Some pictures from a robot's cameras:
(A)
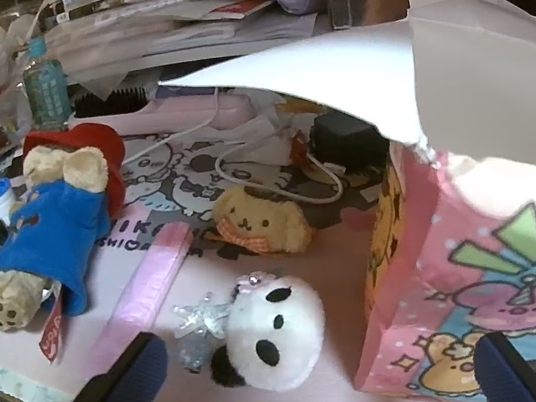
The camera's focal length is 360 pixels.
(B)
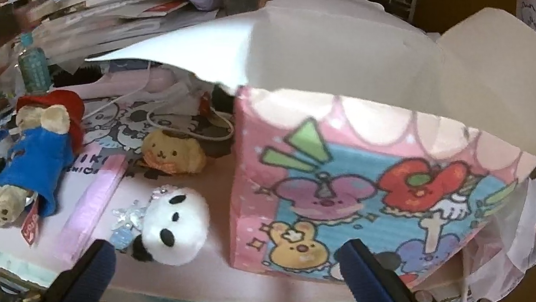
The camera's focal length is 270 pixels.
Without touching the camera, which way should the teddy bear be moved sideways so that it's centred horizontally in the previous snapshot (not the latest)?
right
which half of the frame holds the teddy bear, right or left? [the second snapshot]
left
